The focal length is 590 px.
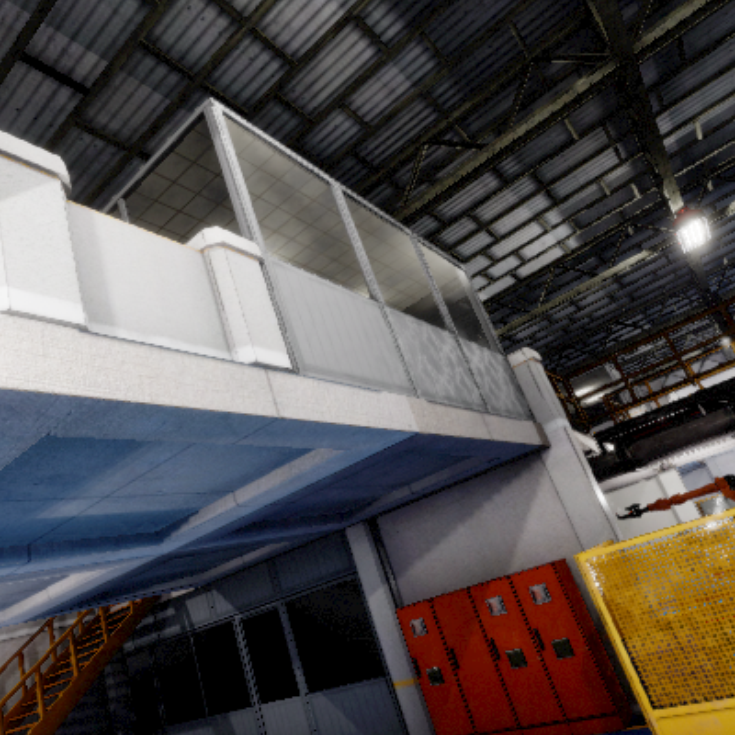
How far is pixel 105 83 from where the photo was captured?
7.11 meters

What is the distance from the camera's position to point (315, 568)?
11.3 m

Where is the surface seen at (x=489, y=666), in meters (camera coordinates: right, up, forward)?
(1.79, -4.49, 8.86)

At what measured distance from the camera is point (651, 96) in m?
11.5

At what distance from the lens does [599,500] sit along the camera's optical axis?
9.09m

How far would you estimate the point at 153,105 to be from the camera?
25.3 ft

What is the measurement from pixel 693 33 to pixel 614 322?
13571 mm

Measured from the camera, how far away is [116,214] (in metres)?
6.35

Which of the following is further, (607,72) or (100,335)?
(607,72)

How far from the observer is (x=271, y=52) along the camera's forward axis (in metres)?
7.69

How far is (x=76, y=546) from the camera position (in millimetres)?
5938

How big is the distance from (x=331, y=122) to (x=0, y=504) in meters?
7.22

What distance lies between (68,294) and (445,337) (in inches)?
219

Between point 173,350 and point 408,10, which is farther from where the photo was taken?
point 408,10

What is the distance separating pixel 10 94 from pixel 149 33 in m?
1.85

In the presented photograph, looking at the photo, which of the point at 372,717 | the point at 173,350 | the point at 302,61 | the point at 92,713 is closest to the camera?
the point at 173,350

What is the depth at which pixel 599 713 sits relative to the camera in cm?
804

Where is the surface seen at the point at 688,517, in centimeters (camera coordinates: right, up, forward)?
(907, -433, 1769)

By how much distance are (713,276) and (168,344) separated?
75.8 ft

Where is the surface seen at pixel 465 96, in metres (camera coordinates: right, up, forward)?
(1.50, 4.28, 9.72)

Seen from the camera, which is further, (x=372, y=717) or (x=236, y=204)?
(x=372, y=717)

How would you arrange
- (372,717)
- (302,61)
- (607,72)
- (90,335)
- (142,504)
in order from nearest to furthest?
1. (90,335)
2. (142,504)
3. (302,61)
4. (607,72)
5. (372,717)

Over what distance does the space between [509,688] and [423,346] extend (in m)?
5.38
